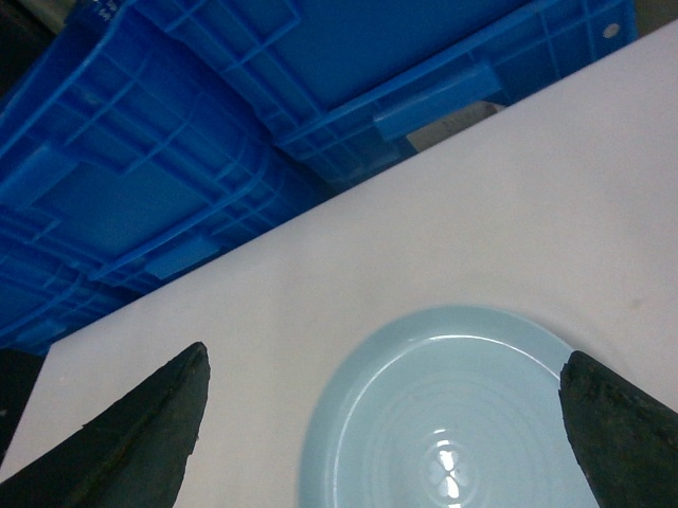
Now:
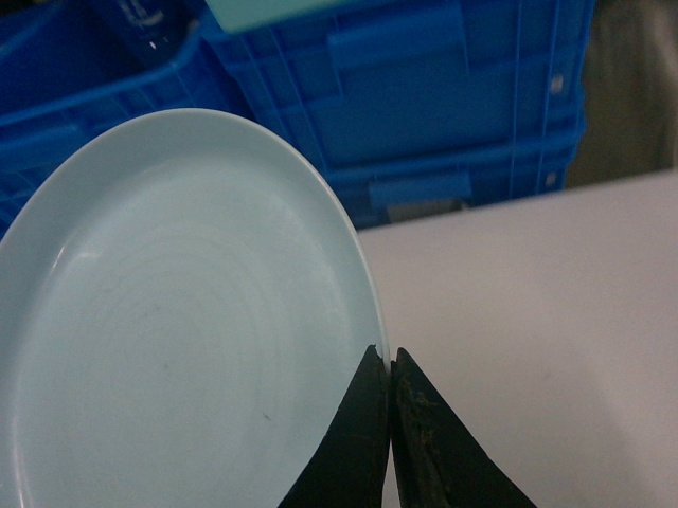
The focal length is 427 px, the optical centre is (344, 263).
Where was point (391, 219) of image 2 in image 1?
[417, 148]
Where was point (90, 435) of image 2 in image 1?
out of view
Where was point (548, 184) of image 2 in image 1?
[609, 39]
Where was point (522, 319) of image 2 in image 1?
[590, 231]
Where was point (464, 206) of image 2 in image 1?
[499, 108]
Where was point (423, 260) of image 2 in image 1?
[452, 188]
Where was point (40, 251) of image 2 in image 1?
out of view
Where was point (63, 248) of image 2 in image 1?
out of view
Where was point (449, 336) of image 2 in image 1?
[494, 274]
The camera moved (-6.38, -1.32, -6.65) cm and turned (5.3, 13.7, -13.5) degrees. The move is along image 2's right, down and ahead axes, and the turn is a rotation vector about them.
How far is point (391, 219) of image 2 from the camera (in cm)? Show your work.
Match in image 1: (417, 148)
Lens distortion: small
With the camera's turn undone = (417, 148) rotated by (-5.3, -13.7, 13.5) degrees = (334, 199)
Parallax in x = 334 - 391 = -57 px
Pixels from centre = 334 - 344 = -10 px
Depth = (focal length × move right - pixels from centre × move ahead) / parallax = (427 × (-6.38) - (-10) × (-6.65)) / (-57) = (-2724.26 - 66.5) / (-57) = -2790.76 / (-57) = 49.0 cm
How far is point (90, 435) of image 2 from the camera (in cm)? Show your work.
Match in image 1: out of view, so can't triangulate
Estimated depth ≈ 14.5 cm
